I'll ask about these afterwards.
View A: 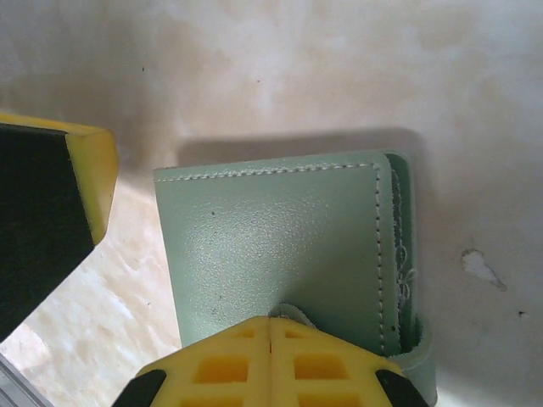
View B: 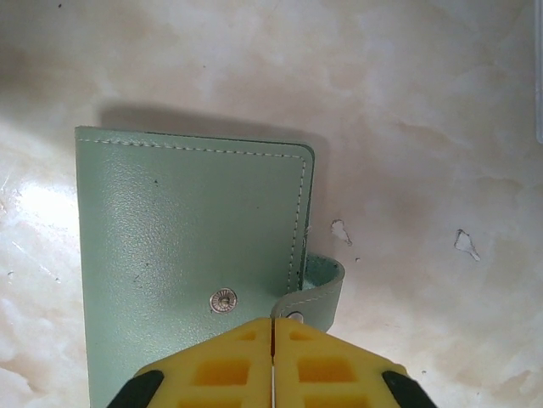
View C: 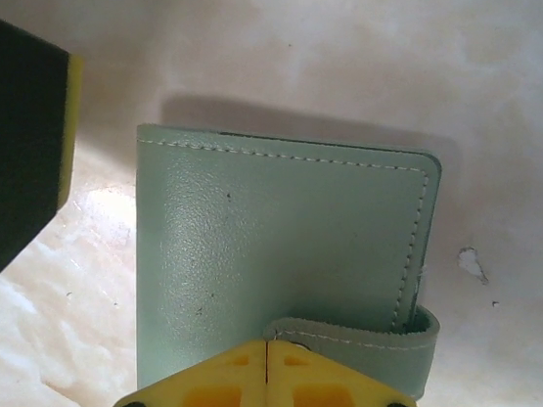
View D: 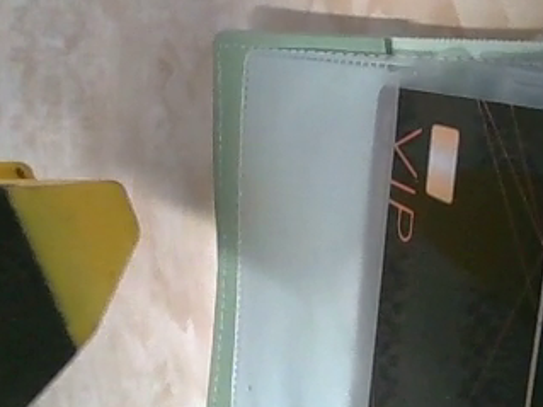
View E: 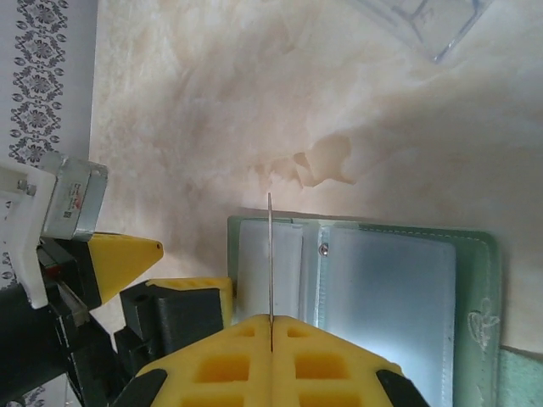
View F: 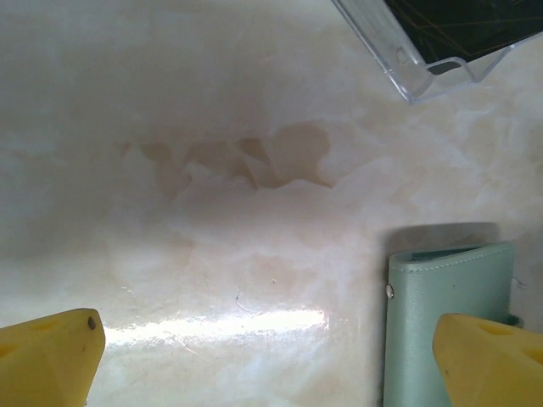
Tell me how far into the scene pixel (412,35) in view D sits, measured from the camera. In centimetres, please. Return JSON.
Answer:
{"estimate_cm": 12.4}
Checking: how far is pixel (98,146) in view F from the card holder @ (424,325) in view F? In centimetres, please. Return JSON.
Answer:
{"estimate_cm": 15.6}
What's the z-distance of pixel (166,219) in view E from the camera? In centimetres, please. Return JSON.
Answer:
{"estimate_cm": 32.4}
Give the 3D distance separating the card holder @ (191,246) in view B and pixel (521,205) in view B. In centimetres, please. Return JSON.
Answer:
{"estimate_cm": 12.8}
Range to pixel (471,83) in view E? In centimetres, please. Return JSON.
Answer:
{"estimate_cm": 12.7}
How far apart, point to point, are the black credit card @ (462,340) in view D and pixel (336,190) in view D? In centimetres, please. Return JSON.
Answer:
{"estimate_cm": 6.0}
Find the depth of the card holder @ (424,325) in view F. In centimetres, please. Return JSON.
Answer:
{"estimate_cm": 15.2}
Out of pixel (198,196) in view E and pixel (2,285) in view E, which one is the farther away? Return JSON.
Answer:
{"estimate": "pixel (2,285) in view E"}
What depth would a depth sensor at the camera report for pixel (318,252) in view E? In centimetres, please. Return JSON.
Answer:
{"estimate_cm": 18.0}
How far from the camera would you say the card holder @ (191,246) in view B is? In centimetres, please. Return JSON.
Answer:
{"estimate_cm": 10.6}
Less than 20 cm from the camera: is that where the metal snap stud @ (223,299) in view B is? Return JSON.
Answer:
{"estimate": true}
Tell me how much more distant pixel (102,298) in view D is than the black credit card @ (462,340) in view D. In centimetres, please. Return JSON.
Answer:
{"estimate_cm": 5.9}
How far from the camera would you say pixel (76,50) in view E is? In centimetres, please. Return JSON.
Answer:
{"estimate_cm": 59.9}
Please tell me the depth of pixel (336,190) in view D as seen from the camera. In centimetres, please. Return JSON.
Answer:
{"estimate_cm": 14.2}
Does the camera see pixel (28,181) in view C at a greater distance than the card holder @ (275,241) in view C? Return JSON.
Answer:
{"estimate": false}
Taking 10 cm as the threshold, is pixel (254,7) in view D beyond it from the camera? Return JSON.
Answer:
{"estimate": true}
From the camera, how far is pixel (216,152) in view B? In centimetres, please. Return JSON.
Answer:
{"estimate_cm": 10.2}
